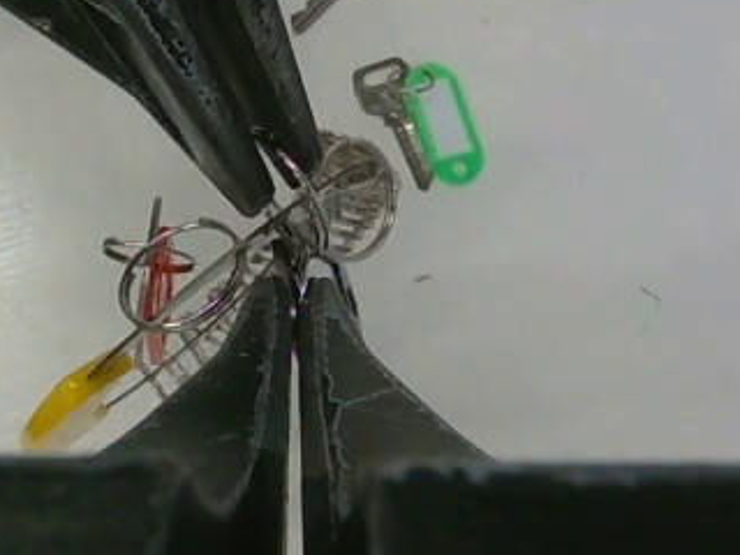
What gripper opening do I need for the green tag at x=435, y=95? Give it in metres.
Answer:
Around 0.022 m across.
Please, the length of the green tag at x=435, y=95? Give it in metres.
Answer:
Roughly 0.049 m at its longest.
